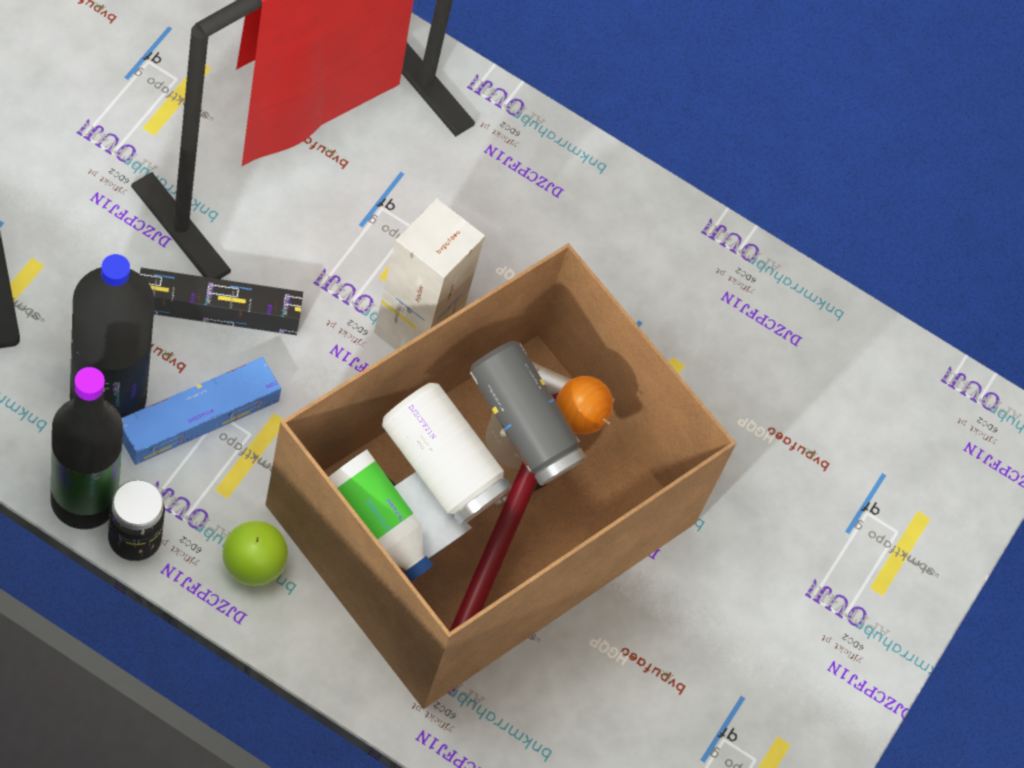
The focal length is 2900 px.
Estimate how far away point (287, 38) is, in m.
3.188
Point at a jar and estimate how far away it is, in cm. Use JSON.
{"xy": [136, 520], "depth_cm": 316.6}
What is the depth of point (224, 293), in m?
3.370
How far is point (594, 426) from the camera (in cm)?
323.3
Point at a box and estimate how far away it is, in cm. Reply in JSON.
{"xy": [199, 410], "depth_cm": 330.7}
